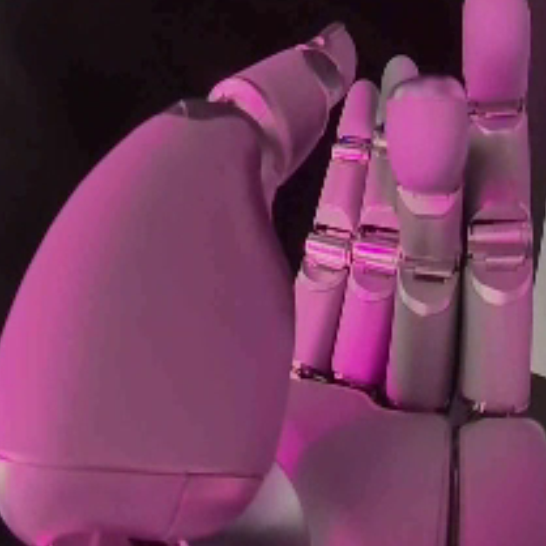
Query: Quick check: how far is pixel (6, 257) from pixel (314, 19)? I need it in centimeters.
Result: 77.4 centimetres.
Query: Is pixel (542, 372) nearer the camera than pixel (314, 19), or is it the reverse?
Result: Pixel (542, 372).
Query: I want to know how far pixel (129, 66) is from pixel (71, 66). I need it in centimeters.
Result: 14.9 centimetres.
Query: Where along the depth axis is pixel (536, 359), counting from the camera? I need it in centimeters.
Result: 21.2 centimetres.
